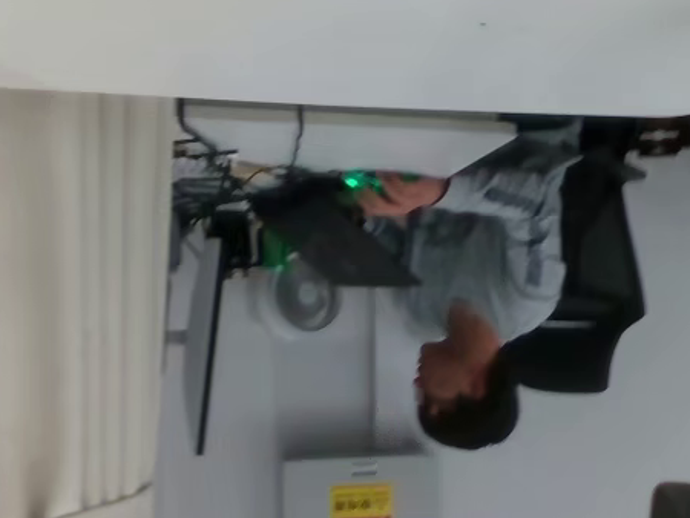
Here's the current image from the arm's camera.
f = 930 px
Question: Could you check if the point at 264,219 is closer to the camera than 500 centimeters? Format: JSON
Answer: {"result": true}

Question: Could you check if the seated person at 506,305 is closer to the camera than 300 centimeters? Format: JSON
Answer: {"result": true}

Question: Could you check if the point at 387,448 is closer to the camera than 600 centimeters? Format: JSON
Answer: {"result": true}

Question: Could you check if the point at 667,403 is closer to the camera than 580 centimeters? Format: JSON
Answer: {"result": true}

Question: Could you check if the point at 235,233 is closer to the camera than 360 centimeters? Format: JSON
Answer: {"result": true}

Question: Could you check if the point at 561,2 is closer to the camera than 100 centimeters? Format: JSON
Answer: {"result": true}

